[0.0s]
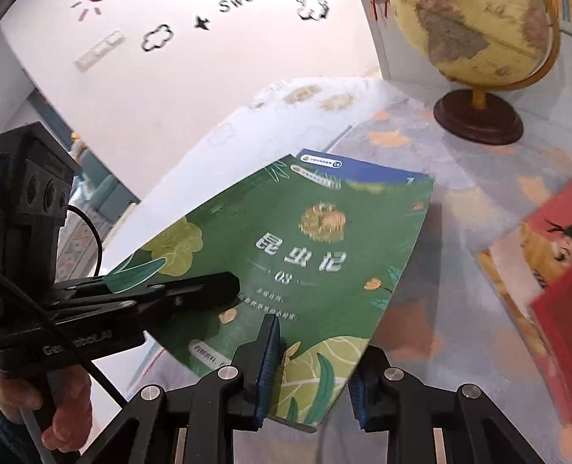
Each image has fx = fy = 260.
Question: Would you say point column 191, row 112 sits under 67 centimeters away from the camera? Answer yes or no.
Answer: no

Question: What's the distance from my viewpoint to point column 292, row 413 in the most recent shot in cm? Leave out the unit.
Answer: 8.3

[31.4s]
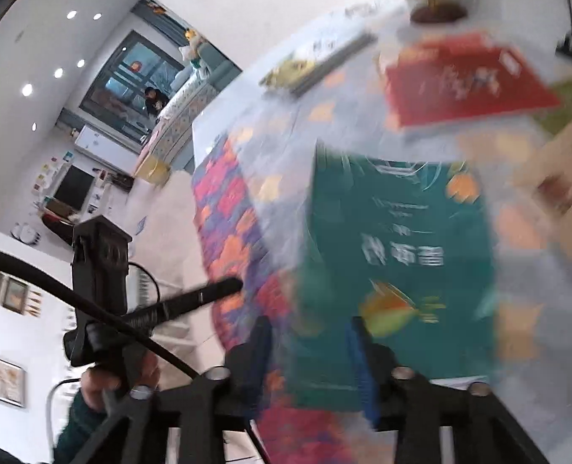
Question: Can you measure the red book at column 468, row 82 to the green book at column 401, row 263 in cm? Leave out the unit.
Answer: 24.9

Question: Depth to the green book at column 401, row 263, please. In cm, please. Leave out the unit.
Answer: 20.8

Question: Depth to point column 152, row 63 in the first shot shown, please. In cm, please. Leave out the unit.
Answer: 98.0

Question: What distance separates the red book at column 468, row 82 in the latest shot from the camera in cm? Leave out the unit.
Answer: 22.2

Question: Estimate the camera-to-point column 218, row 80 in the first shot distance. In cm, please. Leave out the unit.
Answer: 126.4

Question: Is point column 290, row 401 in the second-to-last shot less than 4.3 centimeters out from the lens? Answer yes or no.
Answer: no

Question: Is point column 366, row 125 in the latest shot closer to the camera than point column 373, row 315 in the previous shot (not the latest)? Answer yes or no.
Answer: no

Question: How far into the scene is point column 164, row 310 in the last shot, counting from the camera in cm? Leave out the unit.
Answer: 17.6

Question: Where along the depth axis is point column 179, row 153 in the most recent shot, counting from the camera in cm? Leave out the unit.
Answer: 183.0

